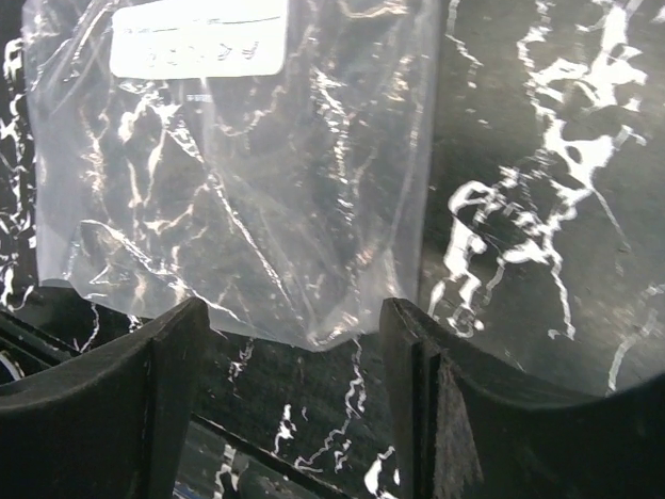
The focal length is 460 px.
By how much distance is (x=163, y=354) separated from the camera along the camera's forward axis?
3.86 inches

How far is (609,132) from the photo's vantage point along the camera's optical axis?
204 millimetres

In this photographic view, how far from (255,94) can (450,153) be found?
0.111 metres

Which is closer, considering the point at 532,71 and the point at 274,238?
the point at 532,71

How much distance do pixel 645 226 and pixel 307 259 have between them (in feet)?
0.544

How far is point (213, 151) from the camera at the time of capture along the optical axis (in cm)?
27.3

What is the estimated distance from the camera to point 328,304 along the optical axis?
27.1cm

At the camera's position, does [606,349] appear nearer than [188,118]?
Yes

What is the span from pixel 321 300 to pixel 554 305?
0.123 metres

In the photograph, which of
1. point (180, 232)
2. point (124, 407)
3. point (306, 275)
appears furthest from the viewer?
point (180, 232)

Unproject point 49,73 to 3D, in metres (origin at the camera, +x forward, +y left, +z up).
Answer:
(0.302, 0.190, 0.118)

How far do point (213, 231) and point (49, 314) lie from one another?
179 millimetres

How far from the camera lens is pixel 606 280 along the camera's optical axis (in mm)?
218

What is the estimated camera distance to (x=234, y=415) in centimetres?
31.6

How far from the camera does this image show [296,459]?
306mm

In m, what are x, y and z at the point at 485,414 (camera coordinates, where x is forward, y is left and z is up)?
(0.061, -0.020, -0.022)

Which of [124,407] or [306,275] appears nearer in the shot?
[124,407]

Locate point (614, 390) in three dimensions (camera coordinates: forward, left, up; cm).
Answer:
(22.8, -13.8, -6.9)

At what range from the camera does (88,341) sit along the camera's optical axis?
35.1 cm

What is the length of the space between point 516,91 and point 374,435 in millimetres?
206

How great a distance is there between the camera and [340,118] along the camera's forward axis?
243mm

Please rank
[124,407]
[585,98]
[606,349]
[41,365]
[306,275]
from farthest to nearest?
[41,365]
[306,275]
[606,349]
[585,98]
[124,407]

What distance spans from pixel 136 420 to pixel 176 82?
23.7 centimetres
